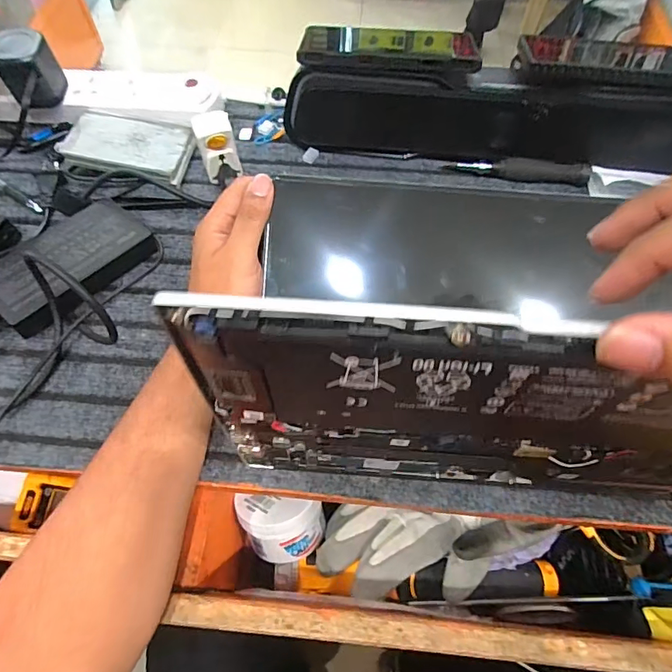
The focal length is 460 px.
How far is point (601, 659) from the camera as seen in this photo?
0.288m

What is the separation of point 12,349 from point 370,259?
35.7 centimetres

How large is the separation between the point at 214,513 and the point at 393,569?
6.47 inches

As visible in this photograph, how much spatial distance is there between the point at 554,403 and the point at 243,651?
40.0cm

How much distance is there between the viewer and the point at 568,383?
0.557ft

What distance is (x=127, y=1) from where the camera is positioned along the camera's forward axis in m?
2.255

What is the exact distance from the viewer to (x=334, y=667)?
903 mm

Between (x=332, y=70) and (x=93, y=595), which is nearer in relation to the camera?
(x=93, y=595)

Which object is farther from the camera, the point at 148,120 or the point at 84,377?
the point at 148,120

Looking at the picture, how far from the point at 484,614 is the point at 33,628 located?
0.370 metres

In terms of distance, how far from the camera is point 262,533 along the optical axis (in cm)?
39.0

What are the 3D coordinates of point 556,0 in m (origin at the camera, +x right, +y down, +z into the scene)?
(0.902, -1.376, 1.949)

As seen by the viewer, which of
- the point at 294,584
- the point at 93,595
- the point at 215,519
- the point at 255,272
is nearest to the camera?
the point at 93,595

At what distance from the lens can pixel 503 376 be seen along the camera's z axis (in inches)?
6.71

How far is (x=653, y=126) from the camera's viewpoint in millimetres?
483

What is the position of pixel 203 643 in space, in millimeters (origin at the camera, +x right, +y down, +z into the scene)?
(-128, 297, 435)

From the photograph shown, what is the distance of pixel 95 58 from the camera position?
5.957 ft

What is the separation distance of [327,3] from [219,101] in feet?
7.188

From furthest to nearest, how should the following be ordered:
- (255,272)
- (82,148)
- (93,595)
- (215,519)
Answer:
(82,148)
(215,519)
(255,272)
(93,595)

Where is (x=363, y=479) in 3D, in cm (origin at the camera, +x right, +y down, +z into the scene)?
(2.0, 10.5, 33.6)

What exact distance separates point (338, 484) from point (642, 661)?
0.716ft

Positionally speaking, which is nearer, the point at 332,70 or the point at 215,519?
the point at 215,519

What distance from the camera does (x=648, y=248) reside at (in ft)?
0.483
